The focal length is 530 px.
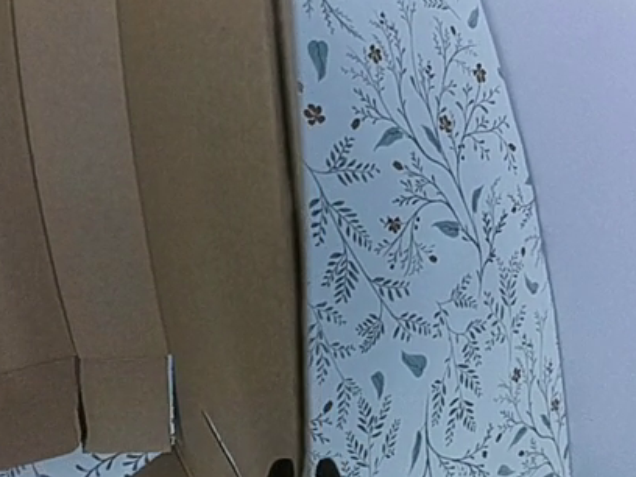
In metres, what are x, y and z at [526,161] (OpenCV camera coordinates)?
(0.211, -0.076, 0.507)

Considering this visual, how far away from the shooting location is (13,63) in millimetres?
233

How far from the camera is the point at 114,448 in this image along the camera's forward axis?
10.32 inches

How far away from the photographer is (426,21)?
1.449ft

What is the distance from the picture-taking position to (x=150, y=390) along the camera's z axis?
11.11 inches

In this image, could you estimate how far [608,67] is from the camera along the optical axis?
1.314ft

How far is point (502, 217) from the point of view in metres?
0.488

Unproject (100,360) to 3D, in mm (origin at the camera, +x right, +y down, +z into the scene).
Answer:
(-123, 71, 282)

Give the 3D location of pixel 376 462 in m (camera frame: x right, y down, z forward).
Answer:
(0.049, 0.185, 0.414)

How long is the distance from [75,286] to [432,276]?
0.937 feet

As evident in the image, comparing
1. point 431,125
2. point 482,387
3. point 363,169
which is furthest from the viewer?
point 482,387

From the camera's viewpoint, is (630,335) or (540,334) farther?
(540,334)

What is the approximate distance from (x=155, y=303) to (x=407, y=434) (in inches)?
10.16

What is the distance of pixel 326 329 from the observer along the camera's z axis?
389 mm

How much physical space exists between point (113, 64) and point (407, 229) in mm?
266

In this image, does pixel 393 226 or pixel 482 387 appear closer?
pixel 393 226

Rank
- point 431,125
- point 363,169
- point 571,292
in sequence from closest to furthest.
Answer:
1. point 363,169
2. point 431,125
3. point 571,292

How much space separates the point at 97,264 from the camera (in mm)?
270

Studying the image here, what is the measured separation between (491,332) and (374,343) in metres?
0.138

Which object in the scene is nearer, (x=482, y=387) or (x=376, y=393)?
(x=376, y=393)

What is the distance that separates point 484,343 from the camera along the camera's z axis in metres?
0.476

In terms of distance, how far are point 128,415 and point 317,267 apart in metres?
0.172

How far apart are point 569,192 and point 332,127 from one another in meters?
0.253
